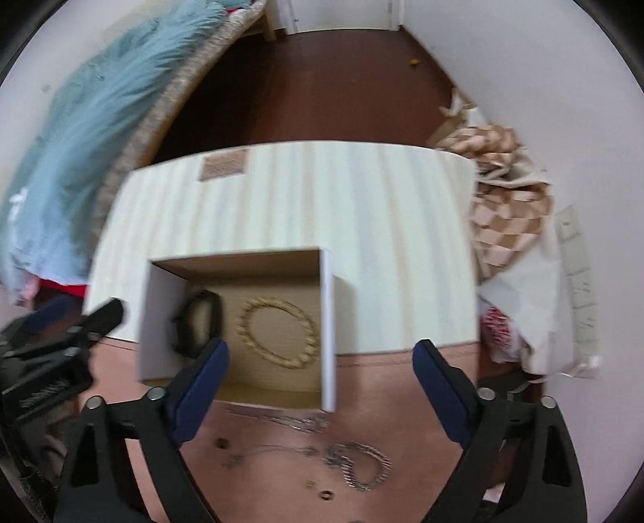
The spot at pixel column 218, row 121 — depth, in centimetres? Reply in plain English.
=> About 98.1cm from the camera.
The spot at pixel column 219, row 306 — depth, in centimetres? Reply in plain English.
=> About 24.1cm from the camera.
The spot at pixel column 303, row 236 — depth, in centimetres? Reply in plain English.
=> About 26.3cm from the camera.
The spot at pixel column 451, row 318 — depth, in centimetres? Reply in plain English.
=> About 22.0cm from the camera.
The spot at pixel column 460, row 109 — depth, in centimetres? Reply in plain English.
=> About 56.3cm from the camera.
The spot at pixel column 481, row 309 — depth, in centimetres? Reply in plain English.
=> About 52.1cm from the camera.
